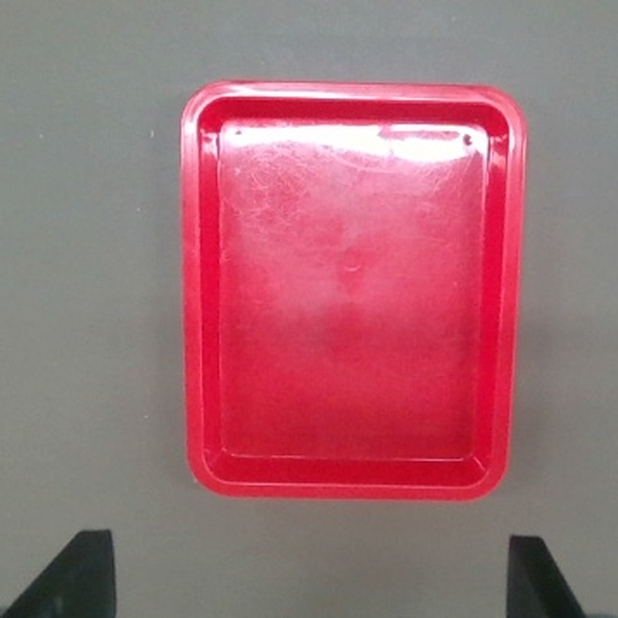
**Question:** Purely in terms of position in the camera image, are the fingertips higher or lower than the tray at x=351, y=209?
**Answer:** lower

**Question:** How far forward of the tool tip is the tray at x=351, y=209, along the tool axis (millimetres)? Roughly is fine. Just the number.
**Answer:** 398

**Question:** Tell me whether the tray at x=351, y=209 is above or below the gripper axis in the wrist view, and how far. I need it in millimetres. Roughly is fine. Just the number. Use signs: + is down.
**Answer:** -94

